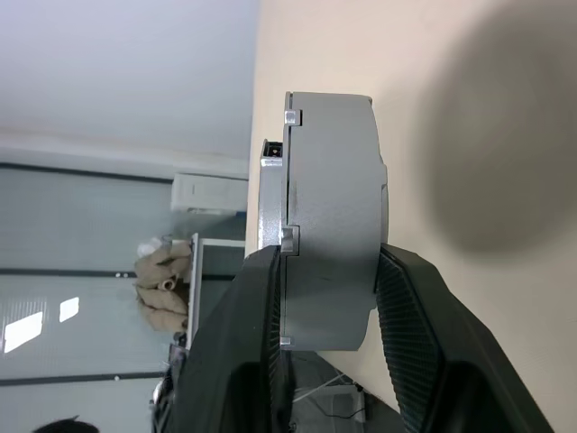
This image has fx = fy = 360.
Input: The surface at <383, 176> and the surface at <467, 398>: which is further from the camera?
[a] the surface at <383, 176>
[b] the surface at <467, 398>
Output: a
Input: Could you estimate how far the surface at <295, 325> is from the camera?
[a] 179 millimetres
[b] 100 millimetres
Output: b
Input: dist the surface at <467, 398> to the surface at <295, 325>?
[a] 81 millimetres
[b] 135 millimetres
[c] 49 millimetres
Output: c
